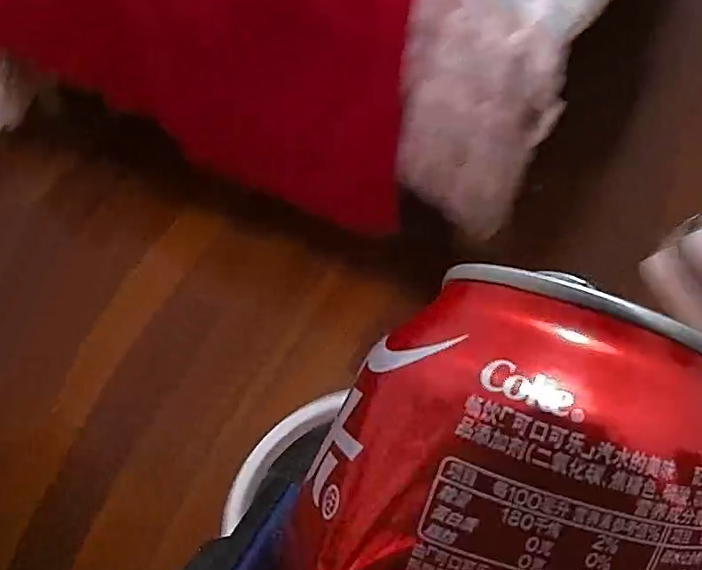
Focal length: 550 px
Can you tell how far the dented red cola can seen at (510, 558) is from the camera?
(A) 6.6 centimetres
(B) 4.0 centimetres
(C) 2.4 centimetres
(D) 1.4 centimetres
(A) 6.6 centimetres

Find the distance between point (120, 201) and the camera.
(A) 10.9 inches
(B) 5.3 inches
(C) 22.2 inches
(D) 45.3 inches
(D) 45.3 inches

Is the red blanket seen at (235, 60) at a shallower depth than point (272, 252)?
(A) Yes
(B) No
(A) Yes

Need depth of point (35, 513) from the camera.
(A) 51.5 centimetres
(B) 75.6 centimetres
(B) 75.6 centimetres

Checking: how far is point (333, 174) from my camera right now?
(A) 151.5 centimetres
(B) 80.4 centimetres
(B) 80.4 centimetres

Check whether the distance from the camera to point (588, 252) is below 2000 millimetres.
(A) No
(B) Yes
(B) Yes

